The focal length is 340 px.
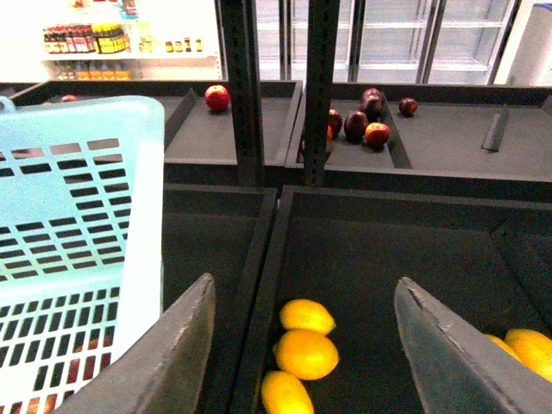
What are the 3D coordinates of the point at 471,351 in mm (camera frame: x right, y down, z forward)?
(40, 29, 70)

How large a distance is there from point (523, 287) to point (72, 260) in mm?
725

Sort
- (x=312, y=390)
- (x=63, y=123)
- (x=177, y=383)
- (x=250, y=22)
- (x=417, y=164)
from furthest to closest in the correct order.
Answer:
(x=417, y=164), (x=250, y=22), (x=312, y=390), (x=63, y=123), (x=177, y=383)

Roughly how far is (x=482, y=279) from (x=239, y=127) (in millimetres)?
568

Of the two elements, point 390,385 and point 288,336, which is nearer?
point 390,385

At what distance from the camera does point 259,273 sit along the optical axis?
58.6 cm

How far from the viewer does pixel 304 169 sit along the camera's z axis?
77.9 cm

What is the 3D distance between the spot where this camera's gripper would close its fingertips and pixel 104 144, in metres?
0.274

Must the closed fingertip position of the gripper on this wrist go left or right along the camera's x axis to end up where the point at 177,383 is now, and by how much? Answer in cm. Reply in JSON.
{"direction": "left", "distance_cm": 2.5}

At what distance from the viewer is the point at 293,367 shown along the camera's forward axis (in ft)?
1.544

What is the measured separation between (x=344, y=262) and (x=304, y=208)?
0.162m

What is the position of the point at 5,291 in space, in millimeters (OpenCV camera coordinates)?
(-292, 87, 367)

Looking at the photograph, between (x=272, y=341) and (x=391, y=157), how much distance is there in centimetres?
69.9

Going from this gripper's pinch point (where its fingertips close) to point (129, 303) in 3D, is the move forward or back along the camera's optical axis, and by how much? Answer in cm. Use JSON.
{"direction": "forward", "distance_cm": 7.0}

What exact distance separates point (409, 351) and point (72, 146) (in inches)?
12.96

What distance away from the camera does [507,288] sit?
0.624 m

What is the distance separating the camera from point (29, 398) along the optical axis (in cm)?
30.3

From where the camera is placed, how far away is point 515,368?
0.065m

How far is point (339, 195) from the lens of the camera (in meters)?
0.750

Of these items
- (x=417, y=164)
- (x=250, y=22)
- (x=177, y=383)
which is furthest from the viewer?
(x=417, y=164)

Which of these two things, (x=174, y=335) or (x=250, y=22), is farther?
(x=250, y=22)

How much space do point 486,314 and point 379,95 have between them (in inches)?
35.43

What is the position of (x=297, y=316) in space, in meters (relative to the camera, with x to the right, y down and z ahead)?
(0.032, 0.163, 0.528)

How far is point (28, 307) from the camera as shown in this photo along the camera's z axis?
0.364 meters

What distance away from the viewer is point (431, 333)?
0.262 feet

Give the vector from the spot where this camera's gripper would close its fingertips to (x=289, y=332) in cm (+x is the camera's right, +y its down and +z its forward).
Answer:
(1.1, 15.6, 40.4)

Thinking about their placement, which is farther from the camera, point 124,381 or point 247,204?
point 247,204
